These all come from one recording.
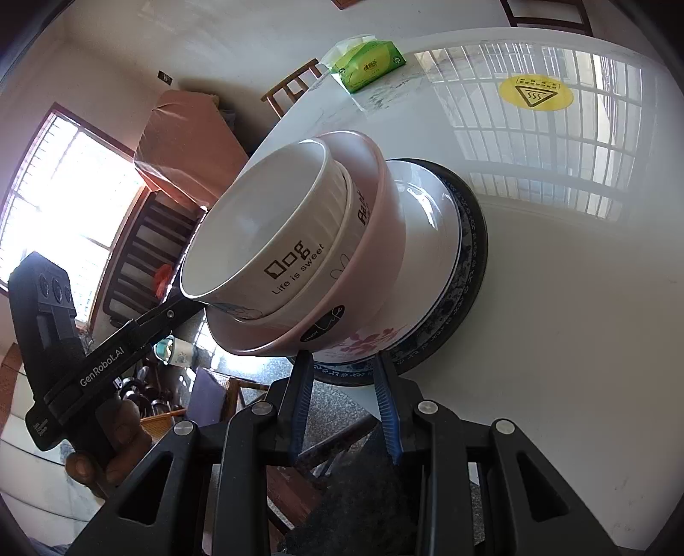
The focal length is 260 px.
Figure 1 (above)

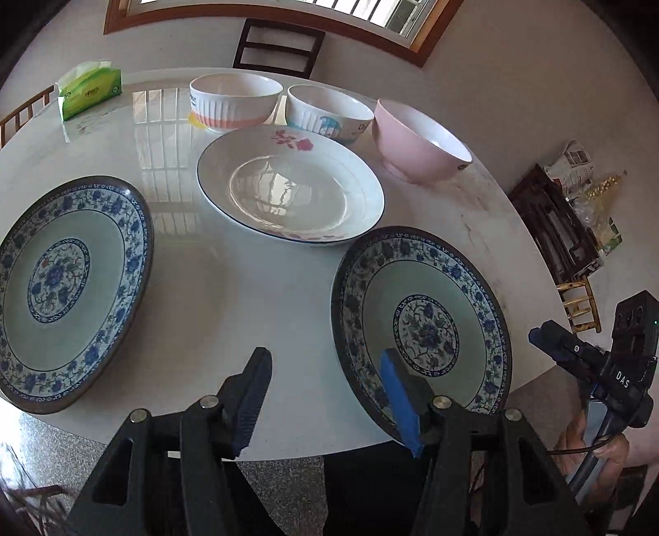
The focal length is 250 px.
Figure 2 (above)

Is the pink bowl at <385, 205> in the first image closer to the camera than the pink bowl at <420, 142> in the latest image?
yes
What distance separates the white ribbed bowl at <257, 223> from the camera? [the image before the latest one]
17.3 centimetres
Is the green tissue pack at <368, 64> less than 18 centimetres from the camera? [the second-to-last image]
no
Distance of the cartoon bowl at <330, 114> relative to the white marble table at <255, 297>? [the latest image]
20.6 centimetres
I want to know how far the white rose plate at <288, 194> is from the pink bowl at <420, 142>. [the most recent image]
15.7 centimetres
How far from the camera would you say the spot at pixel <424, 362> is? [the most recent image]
18.0 centimetres
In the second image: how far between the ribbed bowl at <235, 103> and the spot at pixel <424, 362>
30.0 centimetres
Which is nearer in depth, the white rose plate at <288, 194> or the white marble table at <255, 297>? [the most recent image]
the white marble table
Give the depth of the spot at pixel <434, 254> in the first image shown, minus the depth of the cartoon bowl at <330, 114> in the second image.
-7.7 centimetres
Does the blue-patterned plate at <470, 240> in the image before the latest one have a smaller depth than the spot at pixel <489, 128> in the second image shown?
yes
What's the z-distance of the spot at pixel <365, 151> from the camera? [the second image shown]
32.9 centimetres
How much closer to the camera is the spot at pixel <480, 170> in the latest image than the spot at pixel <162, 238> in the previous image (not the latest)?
171.7 centimetres
